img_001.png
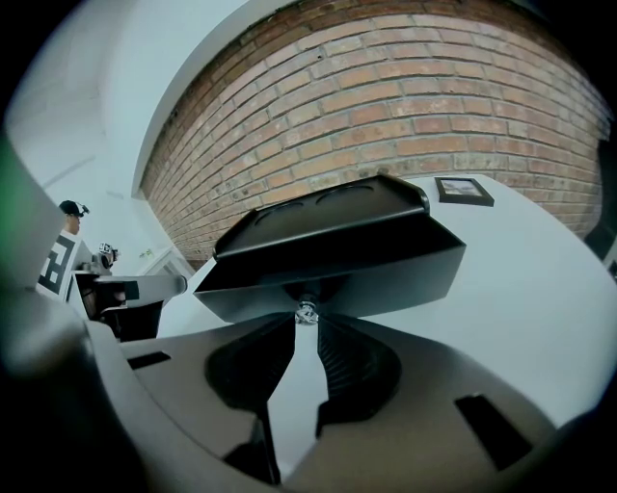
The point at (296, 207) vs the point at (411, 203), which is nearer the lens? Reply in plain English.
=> Between the point at (296, 207) and the point at (411, 203), the one that comes first in depth is the point at (411, 203).
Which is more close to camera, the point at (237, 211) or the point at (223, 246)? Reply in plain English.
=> Comparing the point at (237, 211) and the point at (223, 246), the smaller distance from the camera belongs to the point at (223, 246).
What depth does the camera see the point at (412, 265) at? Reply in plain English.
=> The camera sees the point at (412, 265) at a depth of 3.8 inches.
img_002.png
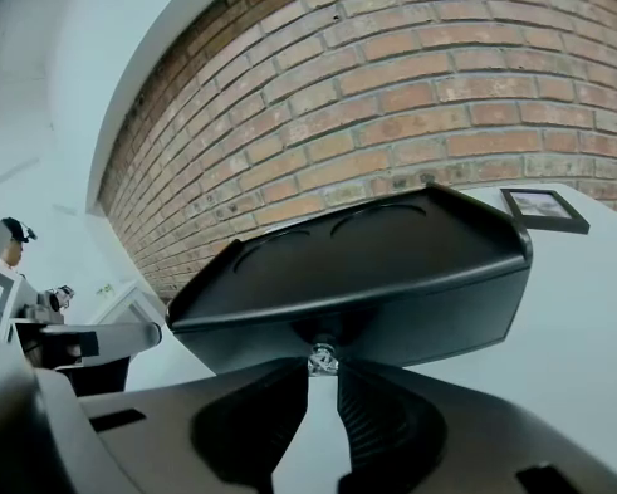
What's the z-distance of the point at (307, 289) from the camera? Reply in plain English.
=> The point at (307, 289) is at a depth of 4.4 inches.
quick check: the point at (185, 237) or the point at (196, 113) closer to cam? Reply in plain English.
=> Measured from the camera, the closer of the point at (185, 237) and the point at (196, 113) is the point at (196, 113).
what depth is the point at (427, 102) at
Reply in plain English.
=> The point at (427, 102) sits 11.3 inches from the camera.
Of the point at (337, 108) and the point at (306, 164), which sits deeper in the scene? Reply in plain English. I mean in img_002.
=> As for the point at (337, 108) and the point at (306, 164), the farther away is the point at (306, 164).
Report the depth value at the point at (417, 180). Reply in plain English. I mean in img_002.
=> From where the picture was taken, the point at (417, 180) is about 14.5 inches away.
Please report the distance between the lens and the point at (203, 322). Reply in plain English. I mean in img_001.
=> The depth of the point at (203, 322) is 6.9 inches.
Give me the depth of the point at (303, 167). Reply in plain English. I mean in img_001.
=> The point at (303, 167) appears at a camera distance of 18.6 inches.
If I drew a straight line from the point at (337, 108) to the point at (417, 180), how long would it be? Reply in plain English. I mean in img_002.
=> The point at (337, 108) and the point at (417, 180) sit about 9.2 inches from each other.
